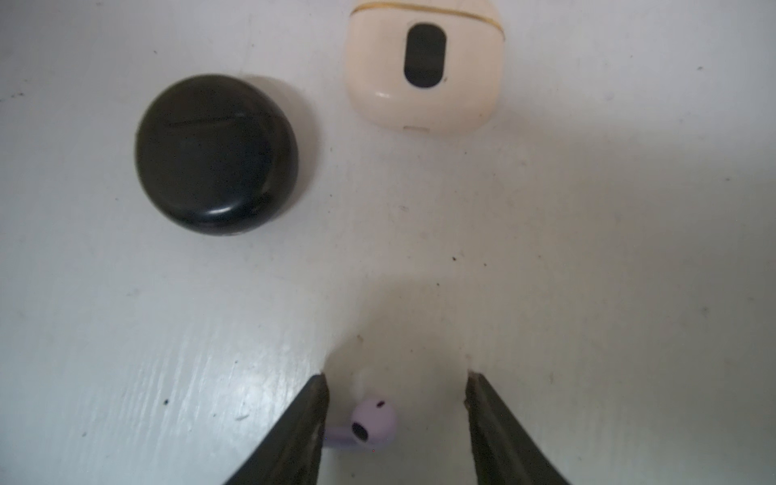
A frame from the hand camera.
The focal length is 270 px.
<question>With pixel columns counted from the left edge, is the shut black round case seen at <216, 153>'s column minus the centre column negative or positive?</question>
<answer>negative</answer>
<question>If only the left half of the picture were kept, would the part of the shut black round case seen at <216, 153> be cropped out?</question>
<answer>no</answer>
